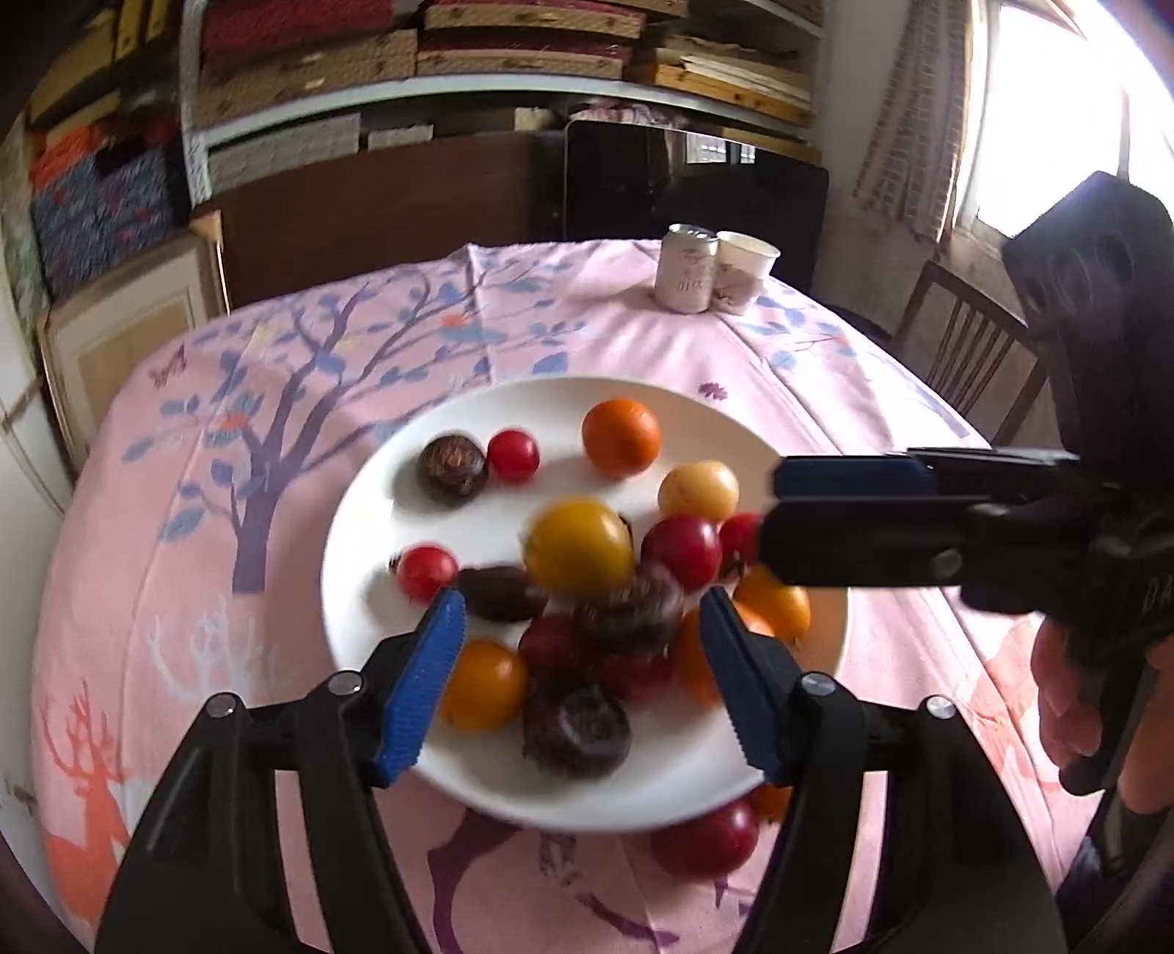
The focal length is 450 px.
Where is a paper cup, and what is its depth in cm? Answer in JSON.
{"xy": [745, 270], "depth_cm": 43.2}
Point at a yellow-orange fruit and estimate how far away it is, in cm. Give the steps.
Location: (578, 545)
Edges: (523, 546), (632, 546)
Size in the image = 632 - 523 = 109 px
Real size ≈ 4.1 cm
Depth = focal length · real size / size in the image = 450 · 4.1 / 109 = 16.9 cm
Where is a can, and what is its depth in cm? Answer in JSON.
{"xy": [687, 266], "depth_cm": 42.4}
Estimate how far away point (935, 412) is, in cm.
36.8
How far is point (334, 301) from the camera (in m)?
0.429
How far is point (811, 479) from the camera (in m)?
0.134
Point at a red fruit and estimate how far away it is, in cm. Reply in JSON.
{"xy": [709, 837], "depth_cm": 11.8}
